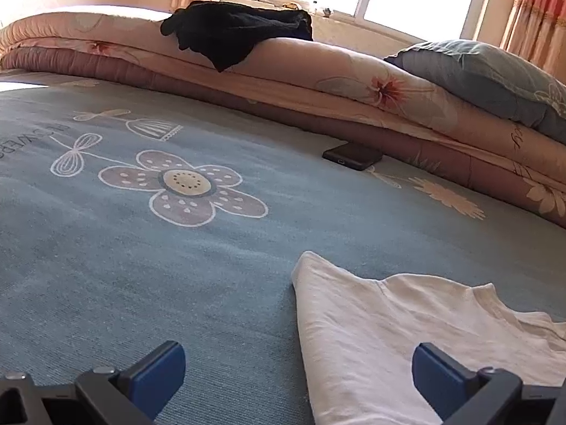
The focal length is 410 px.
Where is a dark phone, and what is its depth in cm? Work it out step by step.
Pixel: (351, 155)
Endpoints: (331, 148), (375, 163)
Size in pixels = √((375 − 331)² + (163 − 148)²) = 46 px
Physical size ≈ 8.6 cm
Distance = focal length × physical size ÷ size in pixels = 410 × 8.6 ÷ 46 = 76.7 cm
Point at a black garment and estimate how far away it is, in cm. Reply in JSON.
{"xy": [223, 31], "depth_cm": 71.0}
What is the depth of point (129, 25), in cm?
75.6
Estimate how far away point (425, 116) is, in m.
0.818
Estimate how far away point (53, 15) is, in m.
0.753
